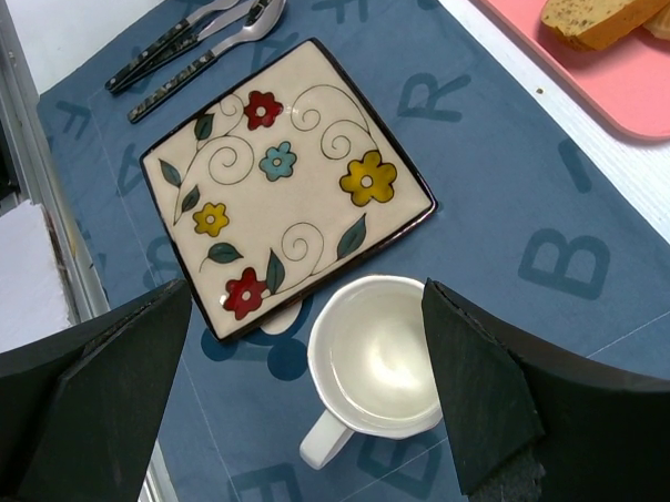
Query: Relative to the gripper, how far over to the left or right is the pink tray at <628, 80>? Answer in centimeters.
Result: I'd say 24 cm right.
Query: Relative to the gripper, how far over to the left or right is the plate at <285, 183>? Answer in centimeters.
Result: I'd say 3 cm left.
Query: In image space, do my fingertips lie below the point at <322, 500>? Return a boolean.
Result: False.
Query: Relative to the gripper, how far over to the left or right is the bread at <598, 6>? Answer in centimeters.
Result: I'd say 21 cm right.
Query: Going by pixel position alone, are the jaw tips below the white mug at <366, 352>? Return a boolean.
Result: False.
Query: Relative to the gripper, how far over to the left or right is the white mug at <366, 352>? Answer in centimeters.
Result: I'd say 3 cm right.
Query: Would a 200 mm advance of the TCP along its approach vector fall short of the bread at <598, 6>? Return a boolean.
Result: True
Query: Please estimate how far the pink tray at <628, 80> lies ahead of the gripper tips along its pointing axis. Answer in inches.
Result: Approx. 9 in.
